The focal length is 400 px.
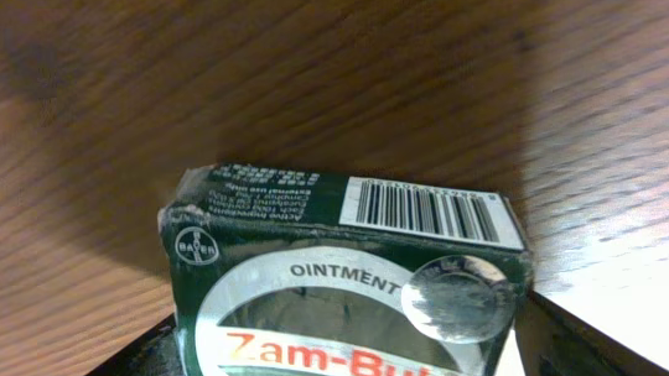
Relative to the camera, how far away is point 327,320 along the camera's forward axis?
0.072m

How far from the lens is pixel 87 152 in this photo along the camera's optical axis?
95 millimetres

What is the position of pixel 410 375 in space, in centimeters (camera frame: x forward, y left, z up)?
(7.4, -1.4, -3.5)

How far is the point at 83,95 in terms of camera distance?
8.9 cm

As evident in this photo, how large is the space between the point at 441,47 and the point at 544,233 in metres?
0.046

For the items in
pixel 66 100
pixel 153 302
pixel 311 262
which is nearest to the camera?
pixel 311 262

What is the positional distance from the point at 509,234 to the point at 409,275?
2.0 centimetres

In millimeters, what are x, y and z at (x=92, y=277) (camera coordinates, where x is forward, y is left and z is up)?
(113, 67, -25)

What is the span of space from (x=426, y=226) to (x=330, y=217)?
17 mm

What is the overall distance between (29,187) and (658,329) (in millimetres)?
157

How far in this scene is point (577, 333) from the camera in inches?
2.79

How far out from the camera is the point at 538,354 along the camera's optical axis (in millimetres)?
84

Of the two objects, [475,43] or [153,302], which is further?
[153,302]

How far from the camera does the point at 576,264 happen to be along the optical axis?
87 millimetres

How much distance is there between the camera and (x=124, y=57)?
0.084m

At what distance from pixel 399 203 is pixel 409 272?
1.5 centimetres

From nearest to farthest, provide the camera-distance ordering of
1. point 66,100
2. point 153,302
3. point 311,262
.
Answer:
point 311,262
point 66,100
point 153,302

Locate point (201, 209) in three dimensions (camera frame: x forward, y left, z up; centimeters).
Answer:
(7.1, 2.3, -0.4)

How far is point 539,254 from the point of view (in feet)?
0.287

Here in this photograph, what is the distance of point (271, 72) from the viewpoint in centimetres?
8.0

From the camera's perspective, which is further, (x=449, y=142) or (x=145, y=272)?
(x=145, y=272)

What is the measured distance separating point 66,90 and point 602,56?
0.108 m

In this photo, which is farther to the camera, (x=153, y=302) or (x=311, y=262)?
(x=153, y=302)
